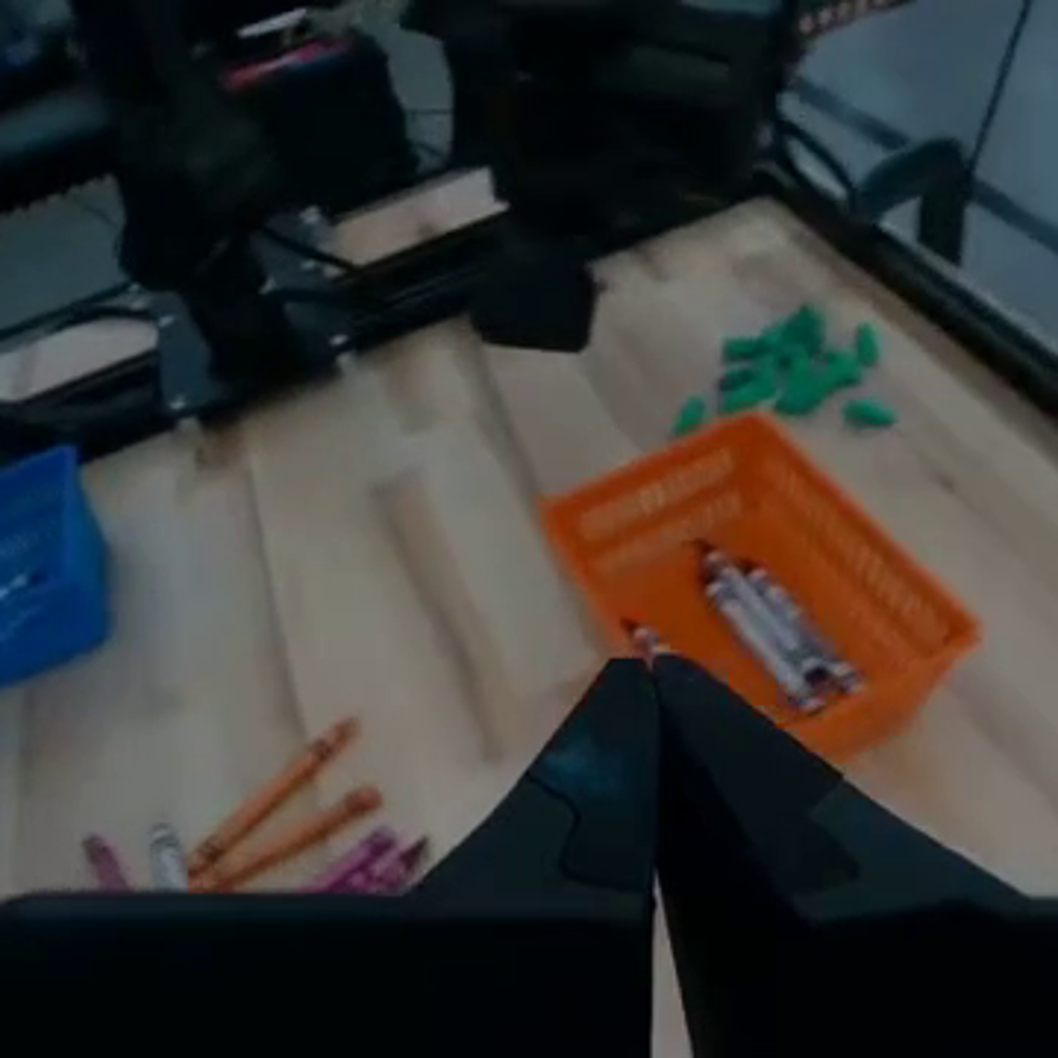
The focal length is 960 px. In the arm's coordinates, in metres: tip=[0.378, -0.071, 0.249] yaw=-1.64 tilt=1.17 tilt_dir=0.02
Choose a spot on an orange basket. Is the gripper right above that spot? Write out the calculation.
Orange basket: at (733, 489)
Where the gripper would land: below the image
Offset right in the image: about 0.031 m
Offset up in the image: about 0.273 m
Image right, in the arm's axes = (cos(yaw), sin(yaw)) = (cos(-1.64), sin(-1.64)) = (-0.069, -0.998)
Image up, in the arm's axes = (-sin(yaw), cos(yaw)) = (0.998, -0.069)
Move = offset right * image right + offset up * image up = 0.031 * (-0.069, -0.998) + 0.273 * (0.998, -0.069) = (0.270, -0.050) m
New position = tip + move = (0.378, -0.071) + (0.270, -0.050) = (0.648, -0.121) m
Distance to move = sqrt(0.270^2 + (-0.050)^2) = 0.275 m
Lined up (within 0.02 m)? 0.275 >= 0.02, so no
